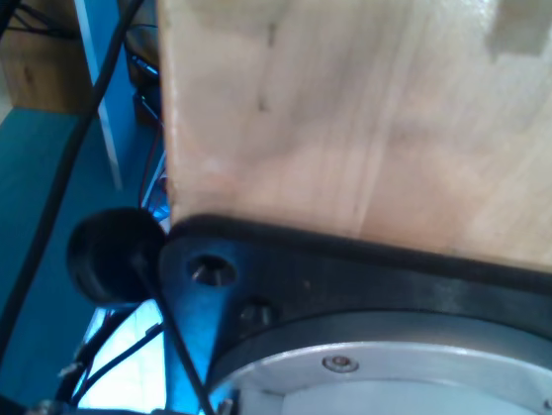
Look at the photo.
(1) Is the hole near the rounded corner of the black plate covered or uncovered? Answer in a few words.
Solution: It is uncovered
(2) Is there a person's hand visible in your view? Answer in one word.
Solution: No
(3) Of the two, the round silver flange located at 414,392 and the surface at 503,69, which one is farther back? Reply in plain English.
Solution: The round silver flange located at 414,392, I'd say.
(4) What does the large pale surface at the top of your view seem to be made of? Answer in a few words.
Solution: Wood
(5) Could you tell me how far apart the surface at 531,109 and the surface at 302,18 really are (mm)? Reply in plain English.
Solution: It comes to 40mm.
